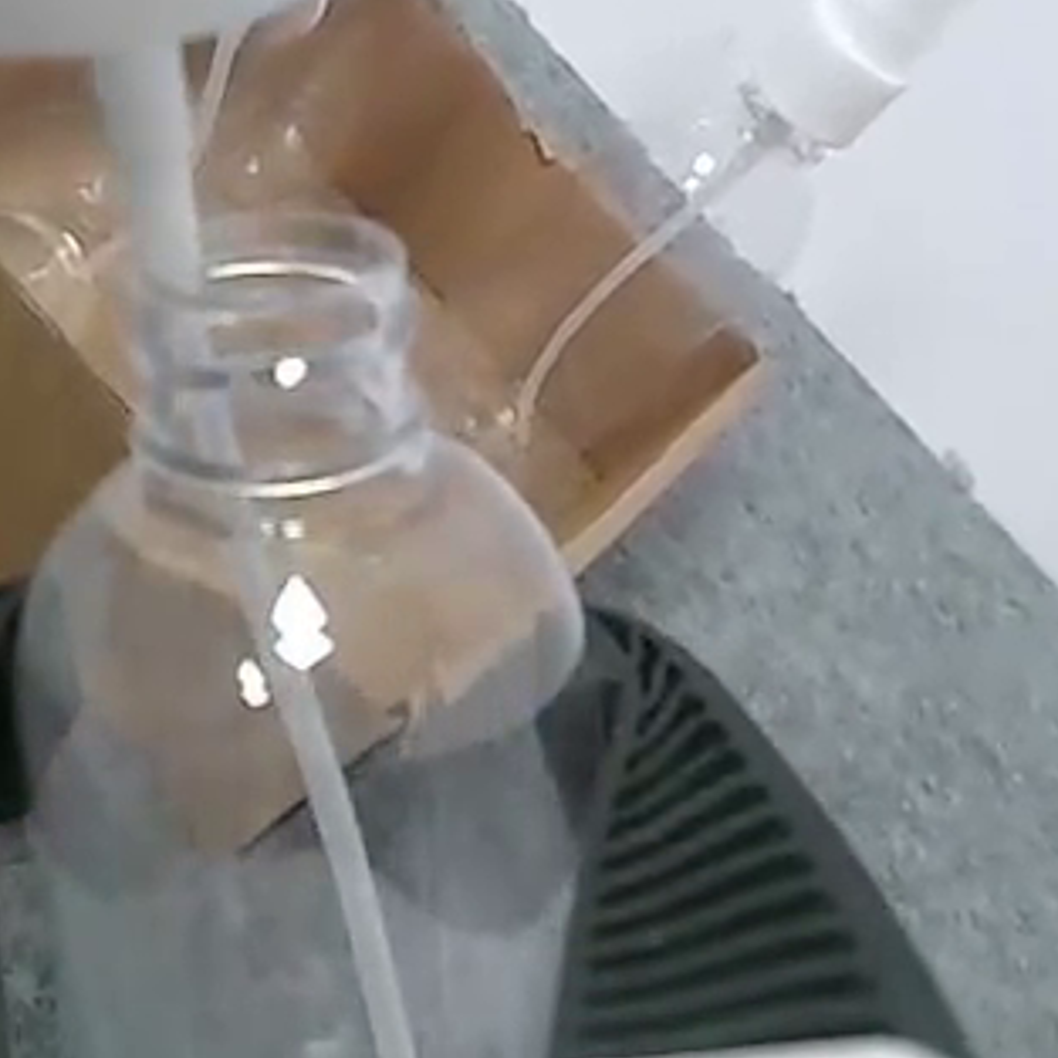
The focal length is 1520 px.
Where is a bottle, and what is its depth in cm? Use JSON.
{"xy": [403, 593], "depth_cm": 11.1}
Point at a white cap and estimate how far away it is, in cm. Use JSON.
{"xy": [833, 76], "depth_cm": 25.7}
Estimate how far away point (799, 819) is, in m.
0.099
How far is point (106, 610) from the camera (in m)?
0.114
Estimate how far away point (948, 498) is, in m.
0.449
